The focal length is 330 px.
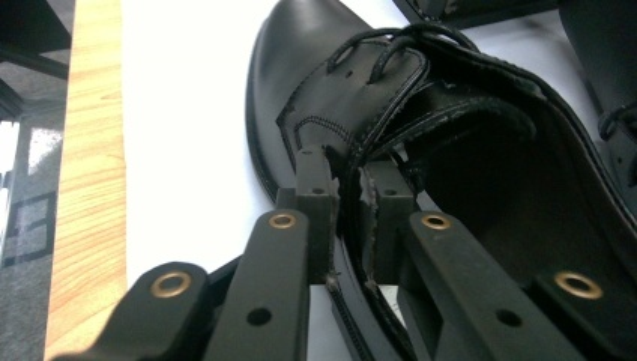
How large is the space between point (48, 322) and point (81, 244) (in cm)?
4.4

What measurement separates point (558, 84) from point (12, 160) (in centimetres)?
139.3

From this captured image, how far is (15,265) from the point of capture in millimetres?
868

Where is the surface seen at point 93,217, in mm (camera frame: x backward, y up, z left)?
(-206, -23, 143)

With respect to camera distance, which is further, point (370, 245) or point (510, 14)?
point (510, 14)

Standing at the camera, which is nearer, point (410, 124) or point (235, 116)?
point (410, 124)

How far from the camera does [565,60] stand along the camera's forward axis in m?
0.255

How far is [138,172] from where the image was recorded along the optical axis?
20.0 centimetres

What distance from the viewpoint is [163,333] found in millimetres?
49

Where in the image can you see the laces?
(391, 45)

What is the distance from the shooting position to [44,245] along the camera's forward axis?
896 millimetres

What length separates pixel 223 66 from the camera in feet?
0.818

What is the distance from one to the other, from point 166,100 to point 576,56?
0.318 meters

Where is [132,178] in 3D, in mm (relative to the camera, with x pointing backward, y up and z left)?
(-199, 1, 114)

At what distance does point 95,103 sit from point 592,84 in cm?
35.7

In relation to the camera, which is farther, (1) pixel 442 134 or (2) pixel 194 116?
(2) pixel 194 116

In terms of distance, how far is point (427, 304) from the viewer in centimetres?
7.4

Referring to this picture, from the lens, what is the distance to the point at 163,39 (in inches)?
10.47
